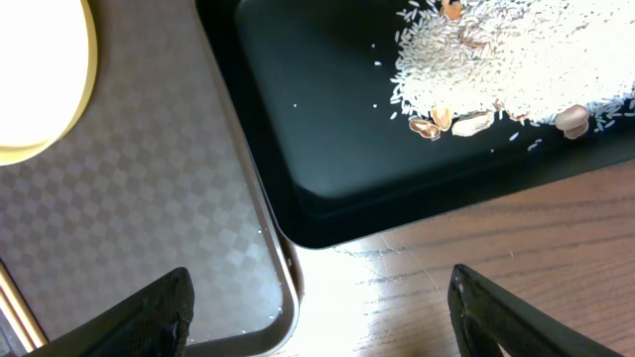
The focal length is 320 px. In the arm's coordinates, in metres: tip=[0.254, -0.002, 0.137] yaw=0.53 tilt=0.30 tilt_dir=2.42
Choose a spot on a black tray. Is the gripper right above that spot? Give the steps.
Black tray: pixel (358, 178)
Going straight down, the gripper lands at: (335, 195)
Gap right in the picture ~ 0.017 m
Gap up in the picture ~ 0.013 m
Picture right, in the arm's axes = (cos(yaw), sin(yaw)) = (cos(0.53), sin(0.53)) = (0.863, 0.506)
Picture up, in the arm's axes = (-sin(yaw), cos(yaw)) = (-0.506, 0.863)
Move = gap right * picture right + gap up * picture up = 0.017 * (0.863, 0.506) + 0.013 * (-0.506, 0.863) = (0.008, 0.020) m
Target = tip + move = (0.254, -0.002) + (0.008, 0.020) = (0.262, 0.018) m
Length of the move = sqrt(0.008**2 + 0.020**2) = 0.022 m
Lined up (within 0.02 m)? 0.022 >= 0.02, so no
